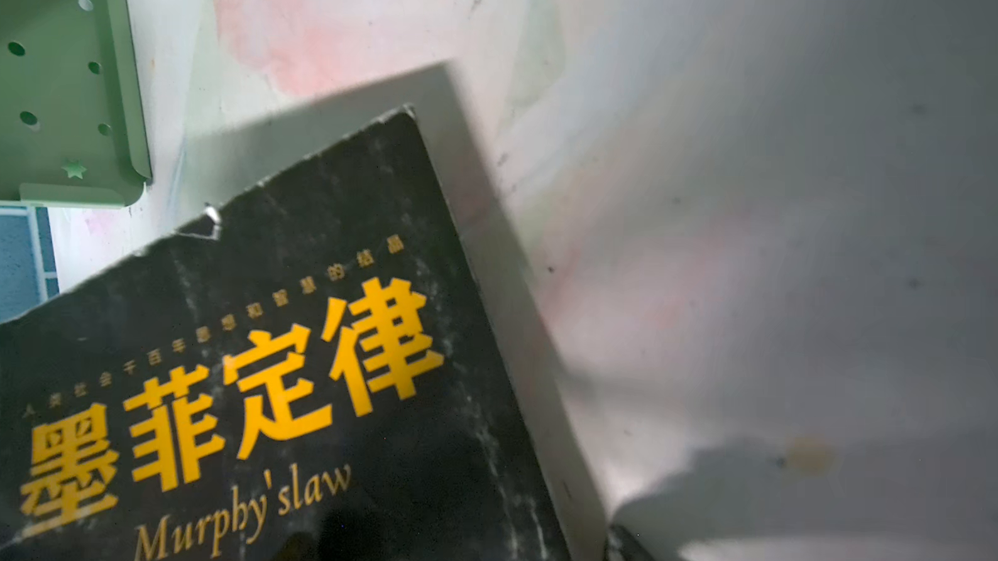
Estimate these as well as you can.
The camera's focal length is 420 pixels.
(1) To point the jaws dead-on at the black book, how much should they move horizontally and vertically in the gripper's own frame?
[A] 46 mm to the right, 26 mm down [B] 46 mm to the left, 26 mm down [C] 46 mm to the right, 26 mm up [D] 46 mm to the left, 26 mm up
Solution: [D]
(2) how far till the fingertips are even with the black book
[A] 27 mm [B] 52 mm [C] 193 mm [D] 101 mm
Solution: [A]
